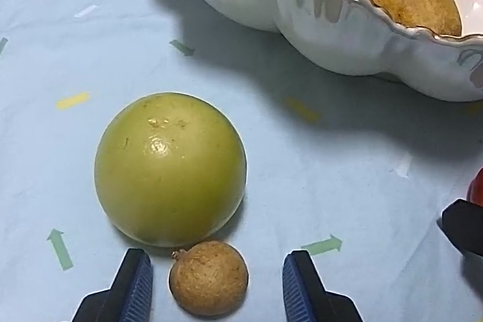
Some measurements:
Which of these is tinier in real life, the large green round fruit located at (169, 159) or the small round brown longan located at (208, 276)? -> small round brown longan
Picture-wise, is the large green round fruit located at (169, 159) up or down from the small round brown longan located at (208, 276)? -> up
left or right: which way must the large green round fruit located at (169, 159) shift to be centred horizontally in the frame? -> right
